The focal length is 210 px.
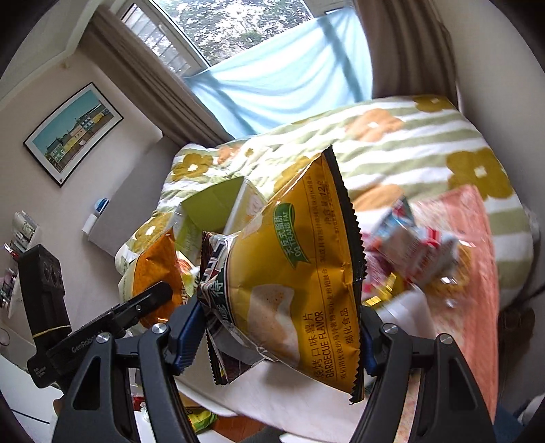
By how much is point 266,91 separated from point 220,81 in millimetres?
371

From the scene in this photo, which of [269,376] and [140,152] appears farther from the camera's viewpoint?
[140,152]

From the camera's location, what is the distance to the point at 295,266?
0.269 ft

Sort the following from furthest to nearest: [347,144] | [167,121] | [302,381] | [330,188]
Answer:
1. [167,121]
2. [347,144]
3. [302,381]
4. [330,188]

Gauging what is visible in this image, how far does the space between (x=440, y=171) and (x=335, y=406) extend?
0.713 m

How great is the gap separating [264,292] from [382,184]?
0.674 m

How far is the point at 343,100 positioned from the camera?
1193mm

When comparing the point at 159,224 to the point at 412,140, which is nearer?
the point at 412,140

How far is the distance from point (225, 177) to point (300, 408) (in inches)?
47.31

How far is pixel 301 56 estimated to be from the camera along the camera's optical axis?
1.008 m

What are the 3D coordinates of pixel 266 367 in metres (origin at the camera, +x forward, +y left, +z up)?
(0.323, 0.012, -0.243)

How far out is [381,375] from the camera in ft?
0.168

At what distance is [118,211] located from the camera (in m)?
1.141

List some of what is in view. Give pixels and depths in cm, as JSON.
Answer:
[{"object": "dark packet", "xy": [214, 283], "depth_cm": 8.9}, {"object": "yellow barbecue chip bag", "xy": [300, 266], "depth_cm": 8.2}, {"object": "white tabletop", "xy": [290, 401], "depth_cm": 26.5}]

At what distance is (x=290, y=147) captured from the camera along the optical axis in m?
1.050

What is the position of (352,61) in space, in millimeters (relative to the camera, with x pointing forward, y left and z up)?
(945, -512, 1110)

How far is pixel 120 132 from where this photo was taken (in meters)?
1.242

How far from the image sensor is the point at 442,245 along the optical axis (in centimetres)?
21.8
